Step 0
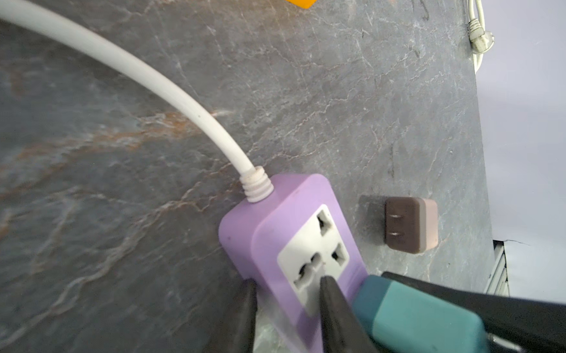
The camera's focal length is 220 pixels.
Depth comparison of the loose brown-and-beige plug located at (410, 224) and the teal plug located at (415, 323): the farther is the loose brown-and-beige plug.
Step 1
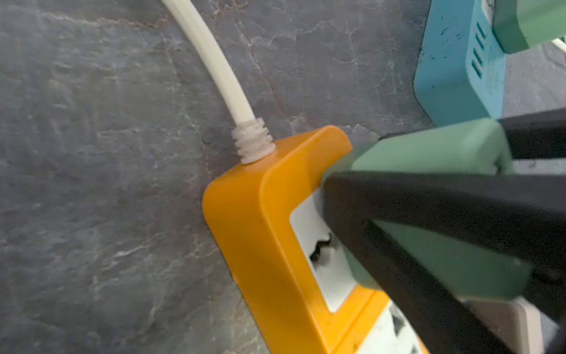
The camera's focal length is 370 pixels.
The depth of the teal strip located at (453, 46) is twenty-three centimetres.
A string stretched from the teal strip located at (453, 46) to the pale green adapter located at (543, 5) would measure six centimetres.
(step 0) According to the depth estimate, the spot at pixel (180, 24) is nine centimetres from the camera.
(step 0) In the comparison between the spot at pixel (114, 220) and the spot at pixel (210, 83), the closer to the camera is the spot at pixel (114, 220).
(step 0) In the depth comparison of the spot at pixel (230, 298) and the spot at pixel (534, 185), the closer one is the spot at pixel (230, 298).
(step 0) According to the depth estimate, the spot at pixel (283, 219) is nine centimetres from the camera.
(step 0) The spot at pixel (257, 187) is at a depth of nine centimetres.
